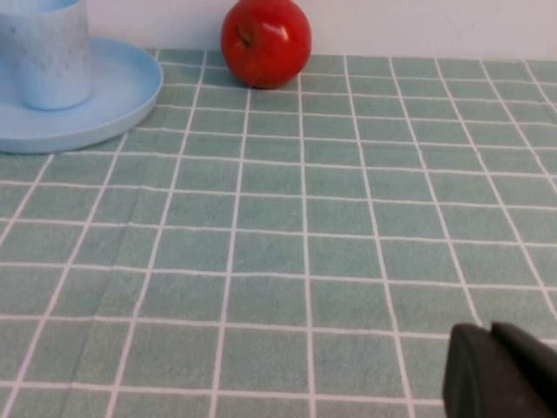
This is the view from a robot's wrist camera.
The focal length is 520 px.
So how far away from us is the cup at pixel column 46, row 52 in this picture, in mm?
391 mm
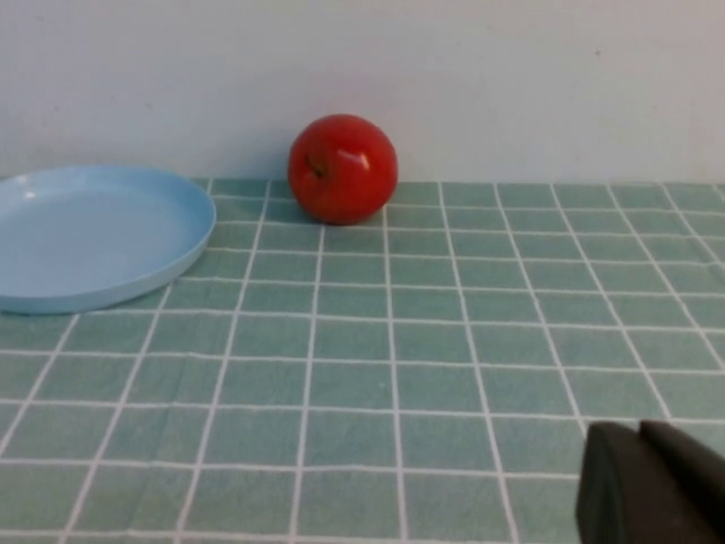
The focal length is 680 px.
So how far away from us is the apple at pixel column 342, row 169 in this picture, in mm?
454 mm
